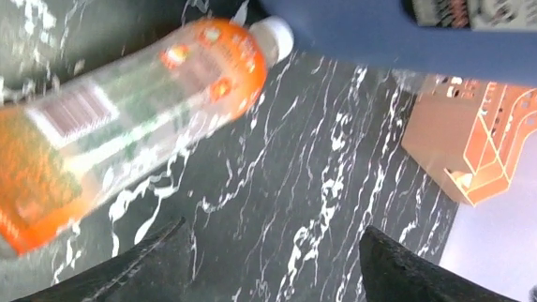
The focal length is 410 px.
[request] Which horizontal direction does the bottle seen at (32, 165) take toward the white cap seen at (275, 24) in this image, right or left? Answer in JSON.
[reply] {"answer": "right"}
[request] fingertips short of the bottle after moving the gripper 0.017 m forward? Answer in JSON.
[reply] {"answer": true}
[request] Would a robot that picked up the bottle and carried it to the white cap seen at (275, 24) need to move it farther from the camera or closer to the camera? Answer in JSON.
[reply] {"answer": "farther"}
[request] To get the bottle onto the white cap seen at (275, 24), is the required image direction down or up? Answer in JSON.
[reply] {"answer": "up"}
